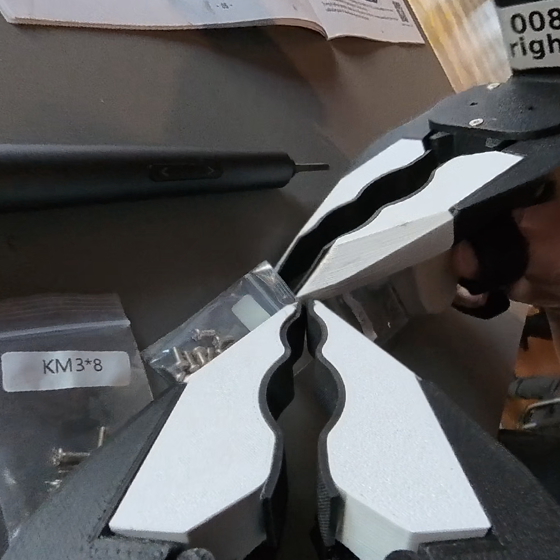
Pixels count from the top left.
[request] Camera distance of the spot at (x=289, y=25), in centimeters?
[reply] The spot at (x=289, y=25) sits about 25.3 centimeters away.
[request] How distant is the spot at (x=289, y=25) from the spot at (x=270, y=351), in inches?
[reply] That's roughly 8.6 inches.
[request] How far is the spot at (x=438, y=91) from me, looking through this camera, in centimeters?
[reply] Roughly 42.8 centimeters from the viewpoint.
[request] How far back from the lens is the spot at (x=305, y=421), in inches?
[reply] It's roughly 6.1 inches from the lens.
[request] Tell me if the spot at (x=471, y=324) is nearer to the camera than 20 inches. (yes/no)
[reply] yes
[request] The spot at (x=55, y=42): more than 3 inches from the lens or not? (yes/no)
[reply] yes
